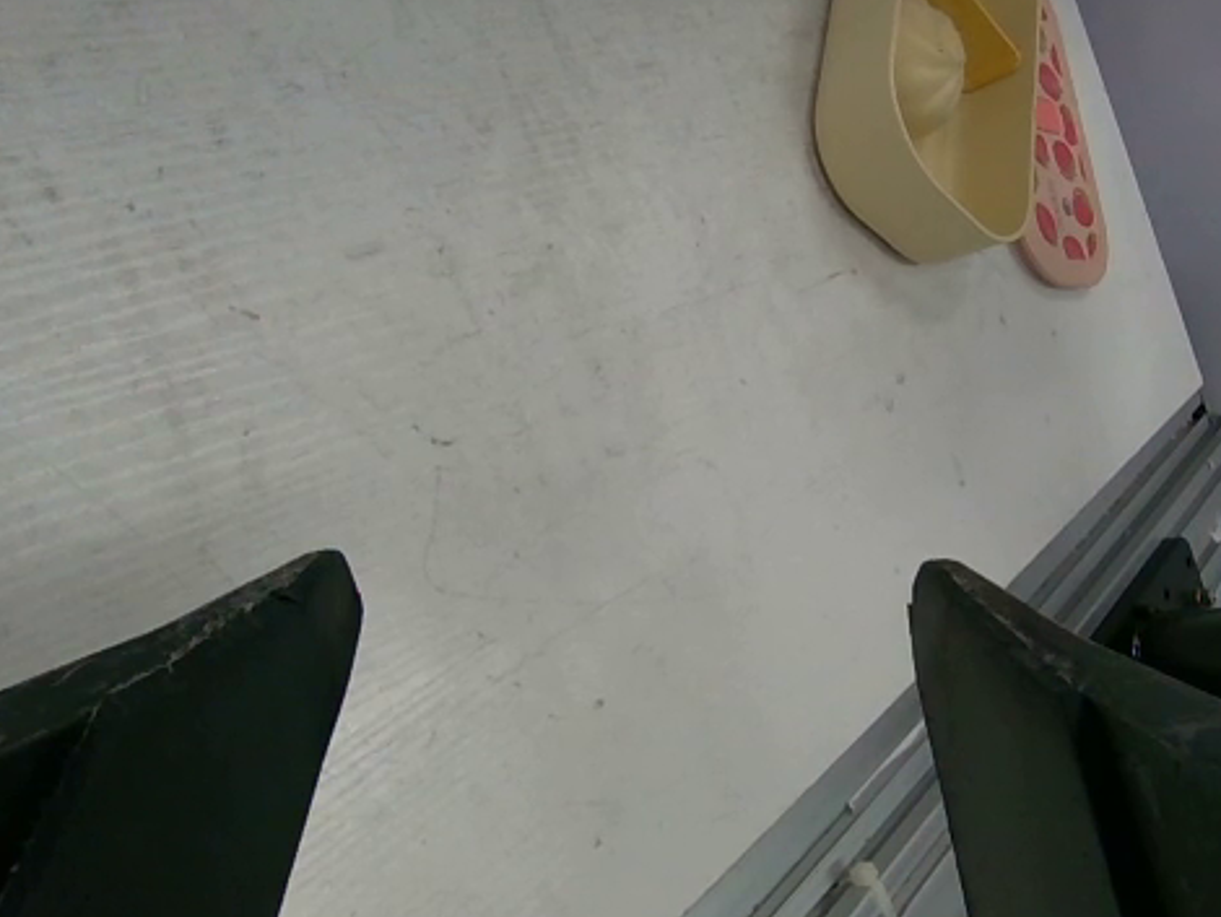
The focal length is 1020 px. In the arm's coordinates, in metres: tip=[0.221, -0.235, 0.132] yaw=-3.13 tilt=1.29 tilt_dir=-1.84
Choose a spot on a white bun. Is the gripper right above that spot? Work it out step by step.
White bun: at (926, 27)
Where the gripper would land: (282, 648)
Gap right in the picture ≈ 0.215 m
Gap up in the picture ≈ 0.264 m
Picture right, in the arm's axes = (cos(yaw), sin(yaw)) = (cos(-3.13), sin(-3.13)) = (-1.000, -0.012)
Picture up, in the arm's axes = (-sin(yaw), cos(yaw)) = (0.012, -1.000)
Move = gap right × picture right + gap up × picture up = 0.215 × (-1.000, -0.012) + 0.264 × (0.012, -1.000) = (-0.212, -0.267) m
Goal = tip + move = (0.221, -0.235) + (-0.212, -0.267) = (0.009, -0.502) m
Distance to move = √((-0.212)² + (-0.267)²) = 0.341 m
Lined up (within 0.02 m)? 0.341 ≥ 0.02, so no
